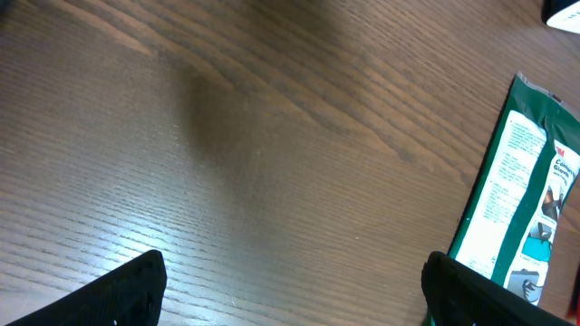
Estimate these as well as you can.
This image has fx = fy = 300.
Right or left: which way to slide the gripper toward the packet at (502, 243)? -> right
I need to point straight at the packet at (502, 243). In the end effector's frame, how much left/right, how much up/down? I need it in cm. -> right 22.6, then down 14.4
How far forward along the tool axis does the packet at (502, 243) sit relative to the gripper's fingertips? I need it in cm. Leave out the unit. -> 17.4
